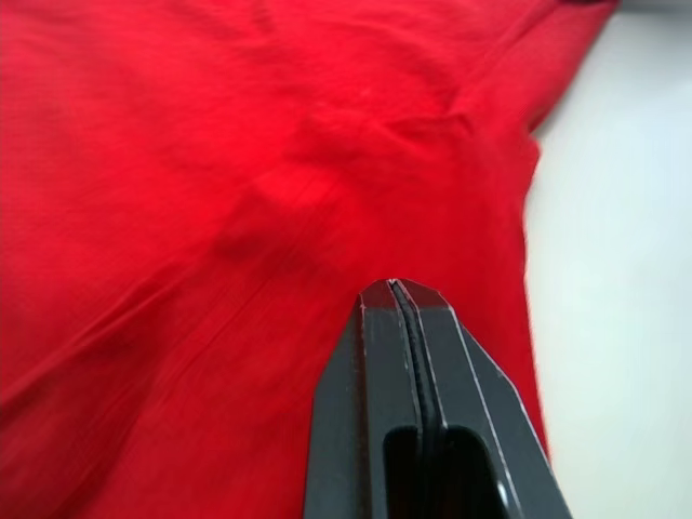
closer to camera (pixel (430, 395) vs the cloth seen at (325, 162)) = pixel (430, 395)
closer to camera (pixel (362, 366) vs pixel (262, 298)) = pixel (362, 366)
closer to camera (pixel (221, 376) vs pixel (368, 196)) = pixel (221, 376)
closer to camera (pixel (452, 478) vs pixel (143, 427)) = pixel (452, 478)
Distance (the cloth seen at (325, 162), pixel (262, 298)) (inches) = 1.9
